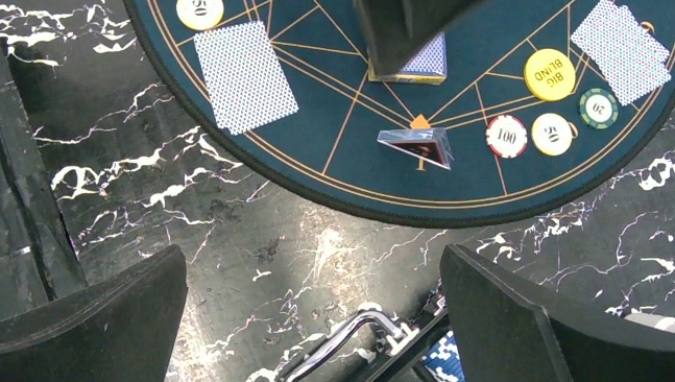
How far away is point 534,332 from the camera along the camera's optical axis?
0.085 m

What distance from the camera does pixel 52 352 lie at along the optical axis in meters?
0.072

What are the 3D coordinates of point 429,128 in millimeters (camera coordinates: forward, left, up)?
(413, -83, 56)

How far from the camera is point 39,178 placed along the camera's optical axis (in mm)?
361

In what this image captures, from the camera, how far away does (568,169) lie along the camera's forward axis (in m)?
0.430

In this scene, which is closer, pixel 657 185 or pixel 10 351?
pixel 10 351

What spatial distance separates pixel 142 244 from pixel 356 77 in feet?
0.766

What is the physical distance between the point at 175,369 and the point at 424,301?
21.5cm

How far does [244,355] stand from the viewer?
0.367 meters

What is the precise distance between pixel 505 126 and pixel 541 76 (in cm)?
6.4

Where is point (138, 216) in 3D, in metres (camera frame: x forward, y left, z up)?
(0.367, 0.165, -0.021)

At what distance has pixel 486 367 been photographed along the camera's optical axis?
109mm

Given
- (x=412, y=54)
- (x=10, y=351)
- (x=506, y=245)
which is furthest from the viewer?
(x=506, y=245)

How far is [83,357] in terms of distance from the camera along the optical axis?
8.1 cm

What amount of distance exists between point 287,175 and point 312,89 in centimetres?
8.1

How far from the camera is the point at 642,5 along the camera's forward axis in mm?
466

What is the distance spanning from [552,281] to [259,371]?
273 millimetres

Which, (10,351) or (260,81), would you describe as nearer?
(10,351)

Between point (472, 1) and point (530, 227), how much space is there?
0.861 feet

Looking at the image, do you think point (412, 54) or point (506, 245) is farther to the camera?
point (506, 245)

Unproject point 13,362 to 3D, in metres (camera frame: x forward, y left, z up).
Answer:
(0.062, 0.046, -0.025)

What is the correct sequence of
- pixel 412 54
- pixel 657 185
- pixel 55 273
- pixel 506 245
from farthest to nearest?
pixel 657 185 > pixel 506 245 > pixel 55 273 > pixel 412 54

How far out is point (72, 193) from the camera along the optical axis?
1.184 feet
